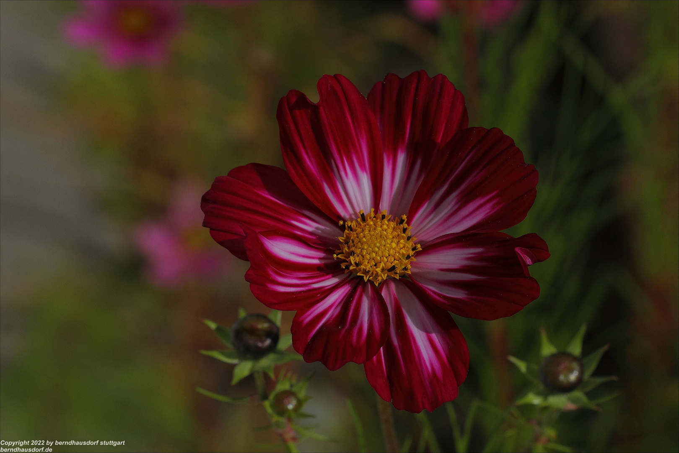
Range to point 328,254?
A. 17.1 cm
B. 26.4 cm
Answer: A. 17.1 cm
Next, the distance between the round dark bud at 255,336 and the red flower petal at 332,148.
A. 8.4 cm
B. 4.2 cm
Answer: B. 4.2 cm
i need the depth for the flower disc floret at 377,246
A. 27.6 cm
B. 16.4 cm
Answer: B. 16.4 cm
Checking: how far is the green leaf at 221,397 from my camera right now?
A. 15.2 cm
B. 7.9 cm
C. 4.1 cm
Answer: A. 15.2 cm
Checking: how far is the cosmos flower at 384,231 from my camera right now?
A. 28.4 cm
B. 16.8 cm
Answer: B. 16.8 cm
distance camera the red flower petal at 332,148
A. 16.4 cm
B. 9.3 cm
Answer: A. 16.4 cm
